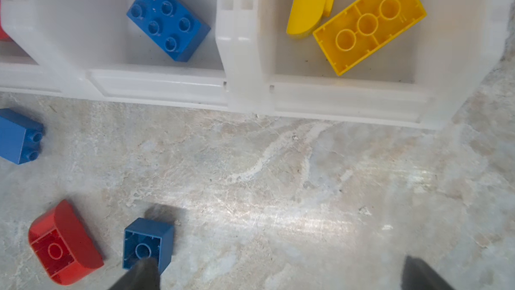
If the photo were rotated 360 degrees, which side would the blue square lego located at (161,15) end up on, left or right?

Left

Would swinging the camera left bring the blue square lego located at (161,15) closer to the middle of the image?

Yes

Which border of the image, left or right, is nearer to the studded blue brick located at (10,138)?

Left

